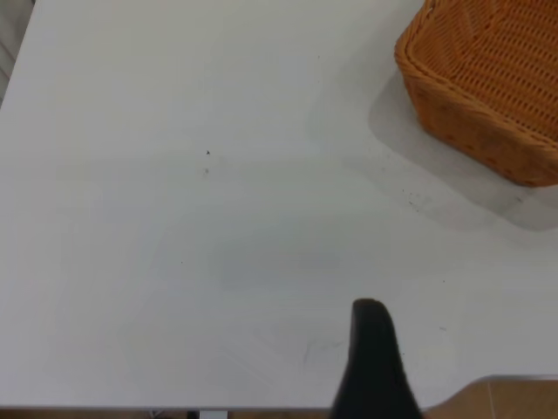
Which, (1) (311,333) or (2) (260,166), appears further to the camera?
(2) (260,166)

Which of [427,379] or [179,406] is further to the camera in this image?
[179,406]

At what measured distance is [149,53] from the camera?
1.881 ft

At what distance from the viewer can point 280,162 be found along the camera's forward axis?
1.663 ft

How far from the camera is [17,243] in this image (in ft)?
1.550

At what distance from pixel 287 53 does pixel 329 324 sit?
11.67 inches

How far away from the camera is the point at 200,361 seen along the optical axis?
42.0 centimetres

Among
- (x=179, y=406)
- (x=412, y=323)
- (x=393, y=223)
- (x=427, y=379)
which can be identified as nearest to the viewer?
(x=427, y=379)

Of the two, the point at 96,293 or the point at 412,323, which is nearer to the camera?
the point at 412,323

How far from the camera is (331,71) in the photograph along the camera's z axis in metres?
0.558

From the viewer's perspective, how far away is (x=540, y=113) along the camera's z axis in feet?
1.683

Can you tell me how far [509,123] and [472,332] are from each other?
0.166 meters

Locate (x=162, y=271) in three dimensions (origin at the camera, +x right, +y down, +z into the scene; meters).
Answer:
(-0.104, 0.048, 0.456)

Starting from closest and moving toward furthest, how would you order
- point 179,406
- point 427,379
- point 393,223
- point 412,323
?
point 427,379, point 412,323, point 179,406, point 393,223

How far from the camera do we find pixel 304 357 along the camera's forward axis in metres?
0.421

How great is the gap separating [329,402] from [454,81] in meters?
0.334

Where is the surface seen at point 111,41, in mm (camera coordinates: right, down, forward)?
(-188, -189, 582)

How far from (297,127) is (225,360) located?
0.766 ft

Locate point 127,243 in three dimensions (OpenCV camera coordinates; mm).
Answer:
(-138, 24, 470)

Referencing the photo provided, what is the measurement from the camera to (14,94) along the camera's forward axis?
0.550m

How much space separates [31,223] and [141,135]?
0.128 meters

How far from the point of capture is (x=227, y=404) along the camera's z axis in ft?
1.329

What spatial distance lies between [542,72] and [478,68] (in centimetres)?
6.2
